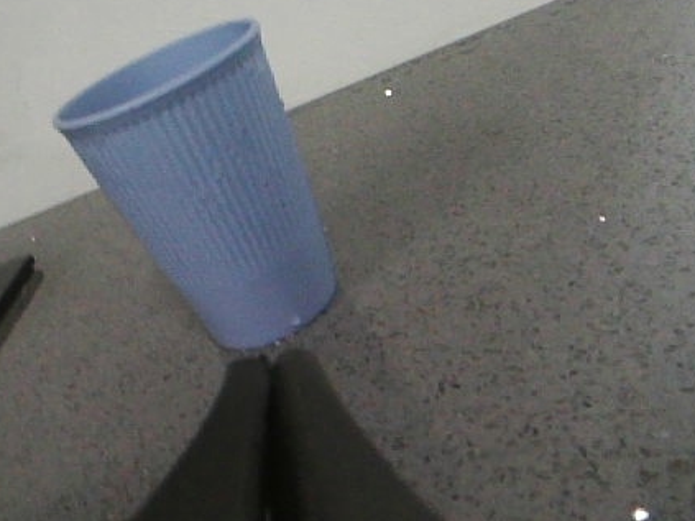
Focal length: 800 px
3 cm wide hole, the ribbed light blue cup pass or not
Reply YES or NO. NO.
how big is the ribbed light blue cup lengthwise 12.5 cm.
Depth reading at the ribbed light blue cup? 26.1 cm.
